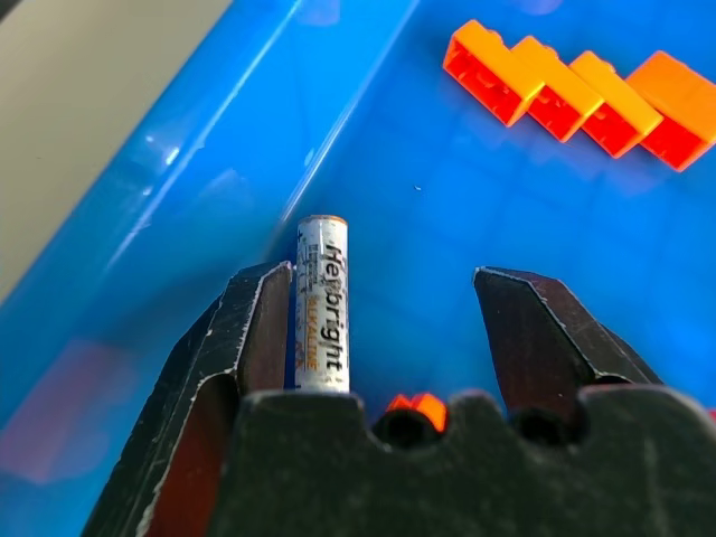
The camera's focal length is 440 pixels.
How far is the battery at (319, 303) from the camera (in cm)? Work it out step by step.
Physical size ≈ 1.4 cm
Opposite edges: (295, 303), (347, 303)
Size in the image = 347 - 295 = 52 px
Depth = focal length · physical size / size in the image = 440 · 1.4 / 52 = 11.8 cm
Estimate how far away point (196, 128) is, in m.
0.077
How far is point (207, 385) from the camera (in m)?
0.061
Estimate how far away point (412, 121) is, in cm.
15.1
